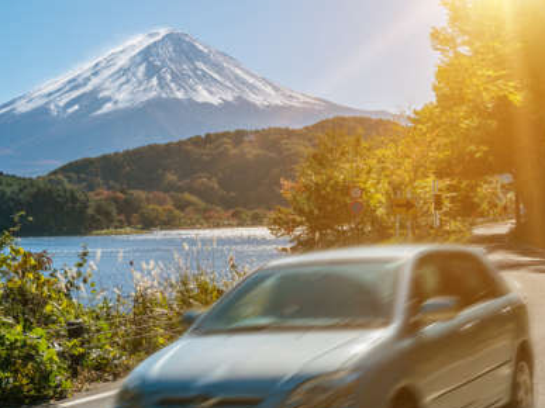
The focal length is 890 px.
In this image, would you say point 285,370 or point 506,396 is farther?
point 506,396

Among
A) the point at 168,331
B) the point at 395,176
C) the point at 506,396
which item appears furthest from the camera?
the point at 395,176

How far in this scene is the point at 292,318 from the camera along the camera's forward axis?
5.83 meters

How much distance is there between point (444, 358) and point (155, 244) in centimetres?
1367

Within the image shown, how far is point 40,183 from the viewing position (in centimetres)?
4309

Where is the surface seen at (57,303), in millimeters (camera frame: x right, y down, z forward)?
(-3031, 1398, 12421)

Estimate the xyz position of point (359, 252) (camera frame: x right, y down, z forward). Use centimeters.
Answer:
(62, 35, 646)

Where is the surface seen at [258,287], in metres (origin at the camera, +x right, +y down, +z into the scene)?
(-0.10, 0.59, 6.34)

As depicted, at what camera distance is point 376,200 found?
36.8m

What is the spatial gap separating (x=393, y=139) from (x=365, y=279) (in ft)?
128

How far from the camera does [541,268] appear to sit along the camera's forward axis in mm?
27203

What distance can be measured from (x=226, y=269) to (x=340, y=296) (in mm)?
9855

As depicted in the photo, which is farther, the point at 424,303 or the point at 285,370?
the point at 424,303

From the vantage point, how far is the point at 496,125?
48485 mm

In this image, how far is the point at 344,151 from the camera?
3739cm

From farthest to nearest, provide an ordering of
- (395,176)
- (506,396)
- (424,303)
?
(395,176) > (506,396) > (424,303)

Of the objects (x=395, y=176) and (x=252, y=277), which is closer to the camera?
(x=252, y=277)

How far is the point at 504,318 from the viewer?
7002 mm

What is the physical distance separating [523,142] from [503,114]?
2.20 metres

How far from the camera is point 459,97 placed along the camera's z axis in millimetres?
42204

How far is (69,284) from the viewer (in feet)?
42.4

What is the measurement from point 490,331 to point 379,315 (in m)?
1.41

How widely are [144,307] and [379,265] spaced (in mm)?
8117
